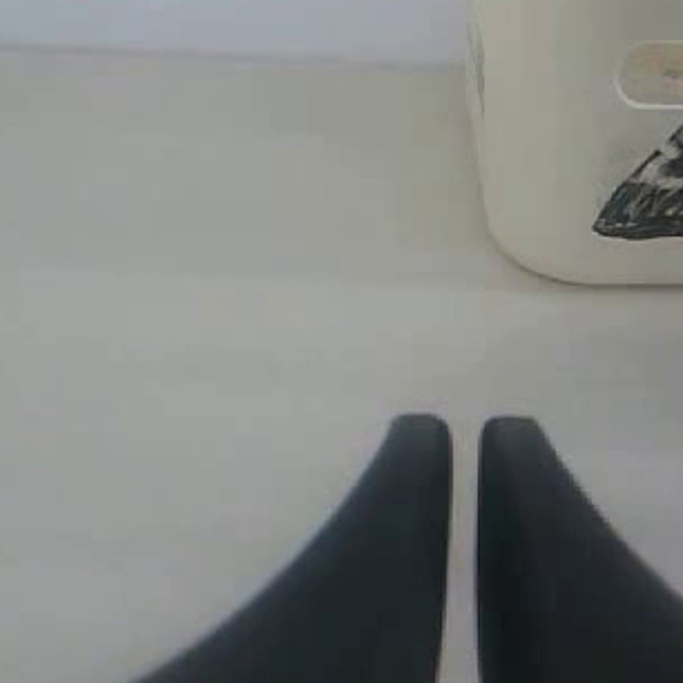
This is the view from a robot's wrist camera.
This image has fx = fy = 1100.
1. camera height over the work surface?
It's 27.3 centimeters up.
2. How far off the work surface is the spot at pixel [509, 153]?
Its height is 5.8 centimeters.
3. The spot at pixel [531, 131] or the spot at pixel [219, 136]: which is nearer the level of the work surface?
The spot at pixel [219, 136] is lower.
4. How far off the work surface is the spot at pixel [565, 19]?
Its height is 12.9 centimeters.
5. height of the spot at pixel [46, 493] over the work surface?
It's 0.0 centimeters up.
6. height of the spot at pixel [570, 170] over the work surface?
It's 6.1 centimeters up.
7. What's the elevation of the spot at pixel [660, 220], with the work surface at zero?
It's 3.8 centimeters up.
